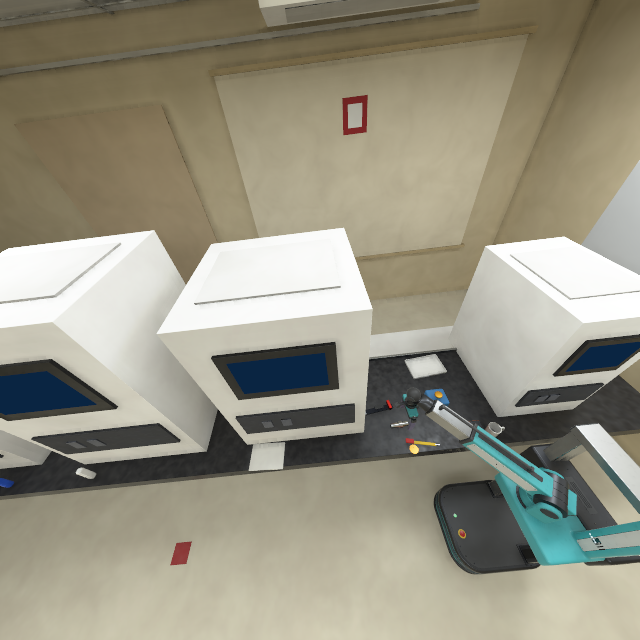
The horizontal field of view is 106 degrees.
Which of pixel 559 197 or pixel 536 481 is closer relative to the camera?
pixel 536 481

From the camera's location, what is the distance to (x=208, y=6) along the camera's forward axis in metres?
1.868

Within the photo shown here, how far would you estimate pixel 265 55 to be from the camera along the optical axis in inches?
81.14

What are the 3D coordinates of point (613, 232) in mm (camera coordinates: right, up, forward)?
(1835, 547, 1489)

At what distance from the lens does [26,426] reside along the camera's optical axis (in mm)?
1238

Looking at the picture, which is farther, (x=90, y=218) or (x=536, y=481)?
(x=90, y=218)

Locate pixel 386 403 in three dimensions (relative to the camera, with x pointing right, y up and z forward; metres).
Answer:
(0.480, -0.603, 1.719)

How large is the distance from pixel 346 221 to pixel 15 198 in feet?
12.339

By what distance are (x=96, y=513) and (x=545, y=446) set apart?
3.551 metres

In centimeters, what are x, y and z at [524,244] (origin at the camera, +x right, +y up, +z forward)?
(128.3, 47.4, 149.4)

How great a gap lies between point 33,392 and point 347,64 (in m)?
3.143

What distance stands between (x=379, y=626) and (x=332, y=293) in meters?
2.223

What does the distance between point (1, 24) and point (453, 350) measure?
14.371ft

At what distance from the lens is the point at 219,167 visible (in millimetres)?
2589

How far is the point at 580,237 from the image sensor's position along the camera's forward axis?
228.1 centimetres

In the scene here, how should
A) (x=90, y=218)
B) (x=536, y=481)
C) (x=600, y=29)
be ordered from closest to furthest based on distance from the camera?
(x=536, y=481), (x=600, y=29), (x=90, y=218)

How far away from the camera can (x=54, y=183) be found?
2590 mm

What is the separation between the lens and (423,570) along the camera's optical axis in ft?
5.637

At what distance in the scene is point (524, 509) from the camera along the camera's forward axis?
45.05 inches

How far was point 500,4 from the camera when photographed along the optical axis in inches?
76.98

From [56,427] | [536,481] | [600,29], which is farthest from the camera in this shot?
[600,29]

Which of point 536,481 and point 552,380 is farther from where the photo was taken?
point 552,380

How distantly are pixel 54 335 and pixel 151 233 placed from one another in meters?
0.724
